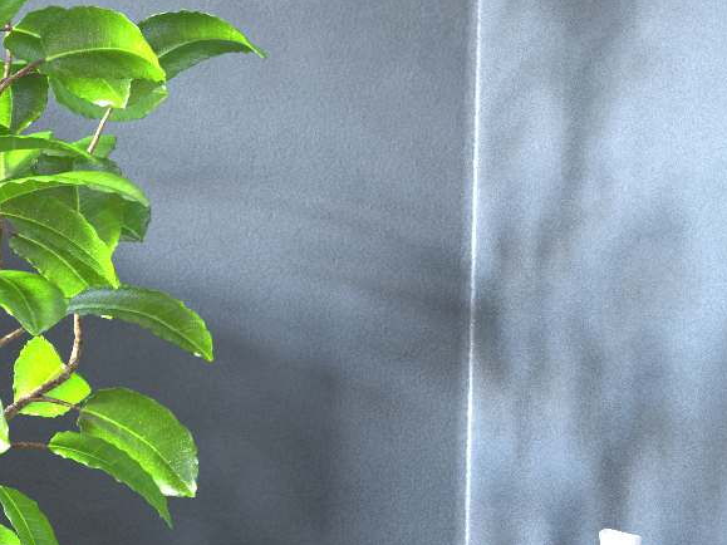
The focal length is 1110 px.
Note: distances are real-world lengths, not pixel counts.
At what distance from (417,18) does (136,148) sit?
27.7 inches

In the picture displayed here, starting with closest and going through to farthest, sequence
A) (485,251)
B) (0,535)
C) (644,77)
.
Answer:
(0,535)
(644,77)
(485,251)

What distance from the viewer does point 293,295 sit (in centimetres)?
226

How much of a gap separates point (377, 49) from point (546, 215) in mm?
575

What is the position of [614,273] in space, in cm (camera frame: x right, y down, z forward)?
(41, 0, 188)

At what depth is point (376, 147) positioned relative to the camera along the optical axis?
2.38 metres

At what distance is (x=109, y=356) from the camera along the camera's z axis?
2.11 m

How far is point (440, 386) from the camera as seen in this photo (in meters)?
2.33

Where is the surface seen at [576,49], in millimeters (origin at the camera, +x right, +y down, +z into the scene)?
(391, -410, 2076)

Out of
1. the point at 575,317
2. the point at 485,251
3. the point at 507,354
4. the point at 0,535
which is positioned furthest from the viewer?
the point at 485,251

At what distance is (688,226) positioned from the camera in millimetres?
1696

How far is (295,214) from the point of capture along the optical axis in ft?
7.51

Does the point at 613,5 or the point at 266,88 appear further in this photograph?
the point at 266,88

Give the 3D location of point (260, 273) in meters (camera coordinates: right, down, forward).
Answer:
(-0.21, 0.00, 2.24)

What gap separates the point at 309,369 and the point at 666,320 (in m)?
0.78

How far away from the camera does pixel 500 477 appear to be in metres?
2.18

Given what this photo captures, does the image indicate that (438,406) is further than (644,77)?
Yes

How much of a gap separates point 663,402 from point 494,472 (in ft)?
1.88

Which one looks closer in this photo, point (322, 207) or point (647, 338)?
point (647, 338)

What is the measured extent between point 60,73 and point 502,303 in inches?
40.7

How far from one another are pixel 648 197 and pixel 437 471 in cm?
78

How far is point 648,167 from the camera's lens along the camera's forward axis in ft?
5.95

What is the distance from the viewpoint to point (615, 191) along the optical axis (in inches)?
74.7
